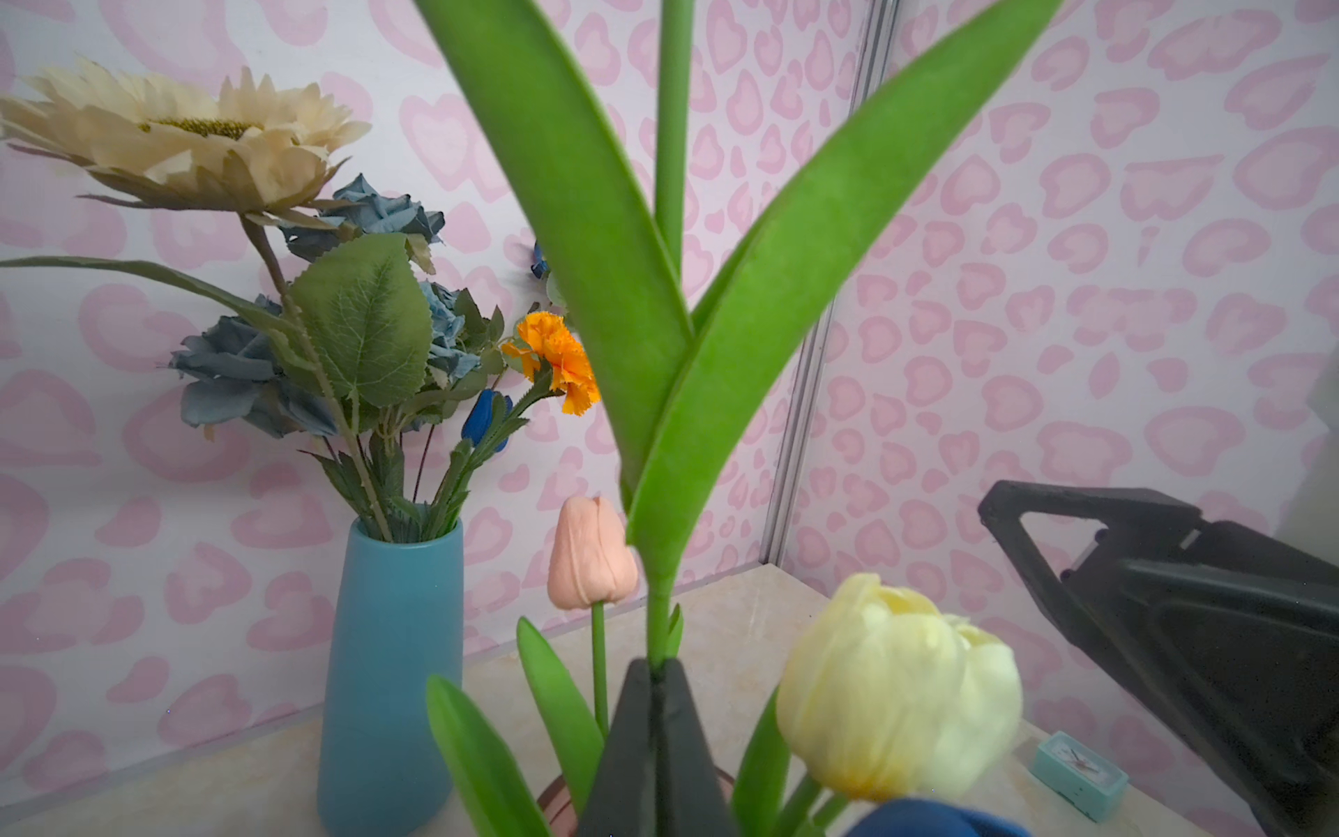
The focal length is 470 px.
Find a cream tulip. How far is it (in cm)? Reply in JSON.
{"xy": [899, 695], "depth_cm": 9.6}
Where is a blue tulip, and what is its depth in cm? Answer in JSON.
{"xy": [476, 425], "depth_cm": 34.5}
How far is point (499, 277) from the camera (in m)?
0.48
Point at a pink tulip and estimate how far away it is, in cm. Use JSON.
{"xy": [593, 568], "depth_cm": 17.2}
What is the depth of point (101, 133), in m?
0.13
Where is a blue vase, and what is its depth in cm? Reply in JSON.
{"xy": [383, 782], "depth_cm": 32.6}
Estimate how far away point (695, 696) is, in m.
0.53
